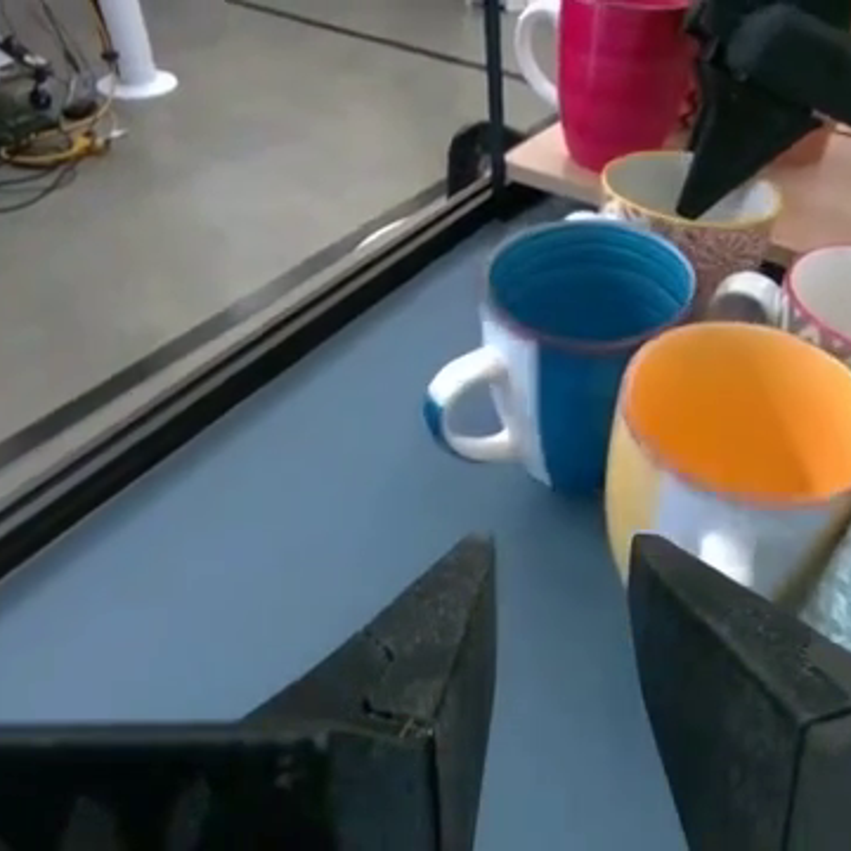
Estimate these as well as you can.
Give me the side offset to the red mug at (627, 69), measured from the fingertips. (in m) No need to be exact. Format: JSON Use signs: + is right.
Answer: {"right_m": 0.07}
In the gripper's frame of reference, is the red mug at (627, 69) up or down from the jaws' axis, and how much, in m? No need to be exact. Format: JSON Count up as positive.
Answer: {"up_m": 0.10}
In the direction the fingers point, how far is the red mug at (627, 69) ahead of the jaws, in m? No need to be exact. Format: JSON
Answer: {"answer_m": 0.41}
